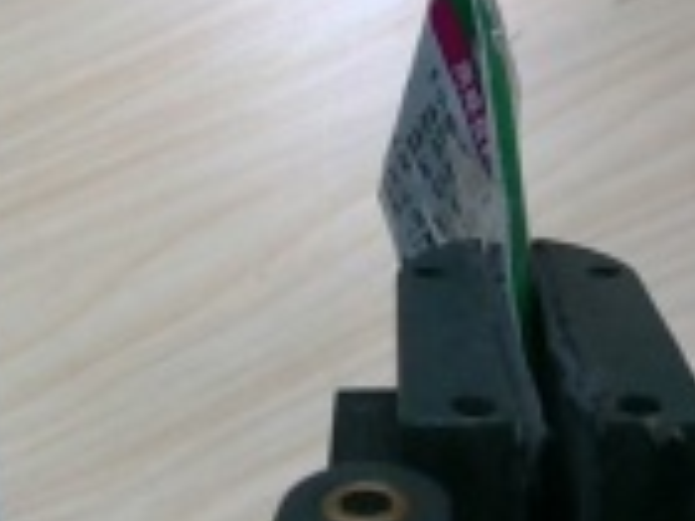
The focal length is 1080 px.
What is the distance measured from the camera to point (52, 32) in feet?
1.117

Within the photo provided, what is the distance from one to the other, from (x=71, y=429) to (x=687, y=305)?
0.141 meters

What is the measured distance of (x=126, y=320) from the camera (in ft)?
0.873

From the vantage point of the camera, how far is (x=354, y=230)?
26.4 cm

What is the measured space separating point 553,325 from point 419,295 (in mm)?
14

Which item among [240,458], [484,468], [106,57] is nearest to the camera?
[484,468]

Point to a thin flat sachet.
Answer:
(454,131)

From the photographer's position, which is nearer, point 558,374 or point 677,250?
point 558,374

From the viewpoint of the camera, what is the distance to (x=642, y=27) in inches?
10.94

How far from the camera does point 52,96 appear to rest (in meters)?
0.322

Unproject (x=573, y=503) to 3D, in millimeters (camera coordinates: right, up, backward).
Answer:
(18, -19, -83)

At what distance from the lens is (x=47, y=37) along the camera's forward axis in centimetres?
34.0

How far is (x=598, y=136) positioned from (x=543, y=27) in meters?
0.043

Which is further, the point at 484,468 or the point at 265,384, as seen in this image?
the point at 265,384

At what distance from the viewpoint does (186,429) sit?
0.243 meters

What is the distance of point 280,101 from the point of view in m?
0.297

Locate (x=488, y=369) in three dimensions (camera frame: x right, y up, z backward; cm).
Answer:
(1.1, -0.9, -8.6)
